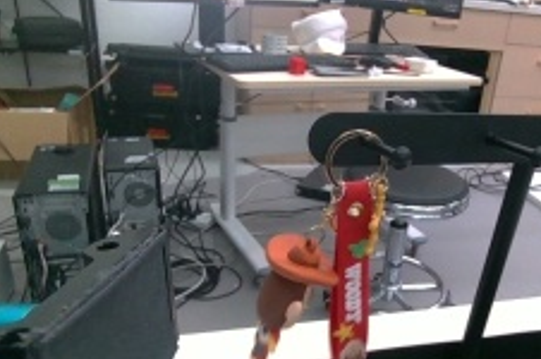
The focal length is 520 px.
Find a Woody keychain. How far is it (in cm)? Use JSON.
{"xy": [305, 269], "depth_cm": 25.8}
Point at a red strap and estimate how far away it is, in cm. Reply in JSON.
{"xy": [355, 207], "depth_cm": 24.9}
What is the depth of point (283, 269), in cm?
25.8
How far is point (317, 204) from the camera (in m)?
2.250
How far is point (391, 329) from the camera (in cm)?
44.3
